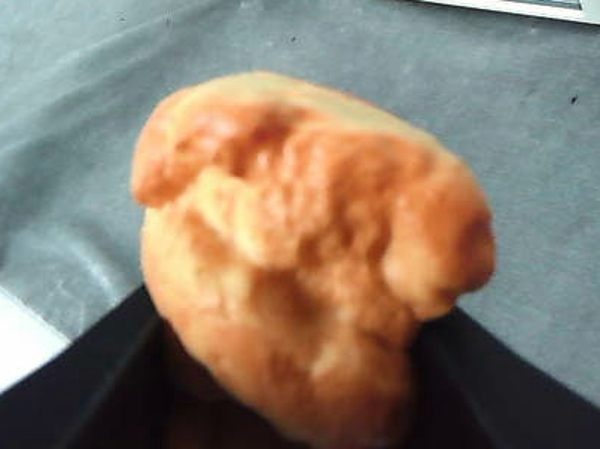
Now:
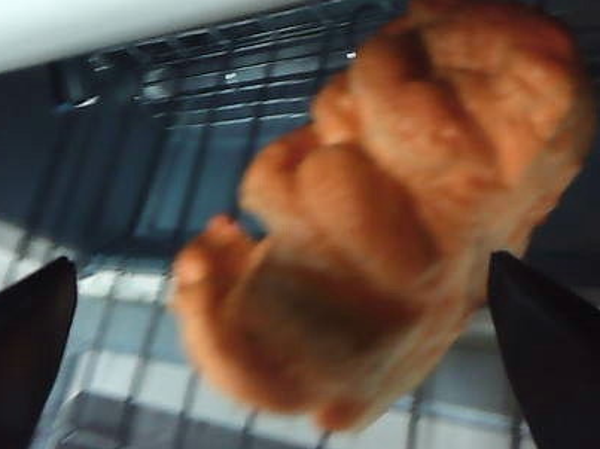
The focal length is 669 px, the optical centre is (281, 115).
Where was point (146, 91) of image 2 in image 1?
out of view
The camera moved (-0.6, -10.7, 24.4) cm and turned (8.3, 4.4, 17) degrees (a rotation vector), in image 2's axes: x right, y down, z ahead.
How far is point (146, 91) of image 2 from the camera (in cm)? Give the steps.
Match in image 1: out of view, so can't triangulate
Depth by eye ~ 32.5 cm
